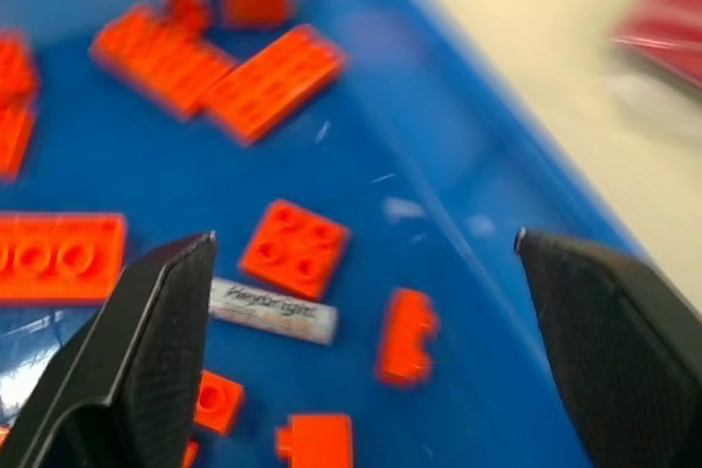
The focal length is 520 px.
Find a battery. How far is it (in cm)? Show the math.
Position in the image: (271, 309)
Edges: (267, 332), (277, 294)
Span in the image = √((277 - 267)² + (332 - 294)²) = 39 px
True span ≈ 1.4 cm
Depth = focal length · true span / span in the image = 520 · 1.4 / 39 = 18.7 cm
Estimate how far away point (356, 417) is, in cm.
17.2
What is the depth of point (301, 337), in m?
0.184
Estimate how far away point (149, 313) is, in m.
0.068
